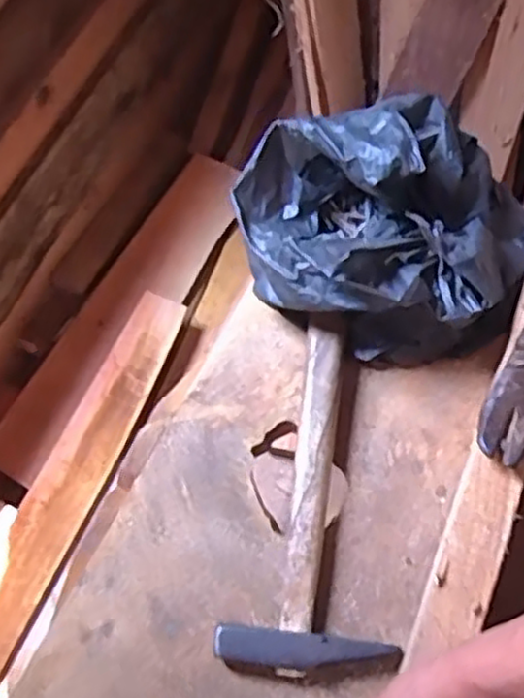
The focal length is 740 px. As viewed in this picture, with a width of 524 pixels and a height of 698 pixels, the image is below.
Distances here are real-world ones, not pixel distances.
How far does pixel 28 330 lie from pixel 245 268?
1.231 feet

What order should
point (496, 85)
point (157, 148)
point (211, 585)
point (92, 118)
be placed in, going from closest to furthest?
point (211, 585) → point (496, 85) → point (92, 118) → point (157, 148)

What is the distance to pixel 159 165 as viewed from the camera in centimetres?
144.3

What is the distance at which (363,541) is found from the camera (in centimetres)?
51.0

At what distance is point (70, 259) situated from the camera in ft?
4.24

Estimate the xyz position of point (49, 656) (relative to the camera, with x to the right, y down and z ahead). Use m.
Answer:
(-0.144, 0.209, 0.494)

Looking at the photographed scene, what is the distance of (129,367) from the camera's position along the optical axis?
44.89 inches

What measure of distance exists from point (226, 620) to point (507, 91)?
33.84 inches

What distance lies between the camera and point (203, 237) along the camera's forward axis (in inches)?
51.39

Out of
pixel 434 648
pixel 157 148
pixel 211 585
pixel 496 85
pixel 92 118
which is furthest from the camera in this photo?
pixel 157 148

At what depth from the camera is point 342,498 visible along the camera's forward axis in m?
0.52

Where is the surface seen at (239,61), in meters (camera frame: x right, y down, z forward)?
(-0.041, -0.522, 1.380)

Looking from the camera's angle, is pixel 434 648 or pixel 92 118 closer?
pixel 434 648

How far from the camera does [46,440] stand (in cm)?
118.3

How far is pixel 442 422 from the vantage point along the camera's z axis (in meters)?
0.54

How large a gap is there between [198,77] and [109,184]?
291mm

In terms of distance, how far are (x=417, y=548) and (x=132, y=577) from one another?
200 millimetres

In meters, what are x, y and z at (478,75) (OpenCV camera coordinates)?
(0.305, -0.384, 1.053)

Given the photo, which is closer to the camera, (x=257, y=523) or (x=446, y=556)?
(x=446, y=556)

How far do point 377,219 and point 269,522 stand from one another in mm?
249

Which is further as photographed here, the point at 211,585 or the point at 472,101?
the point at 472,101

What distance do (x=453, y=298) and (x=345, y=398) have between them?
11.1 cm

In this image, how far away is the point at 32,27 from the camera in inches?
39.80
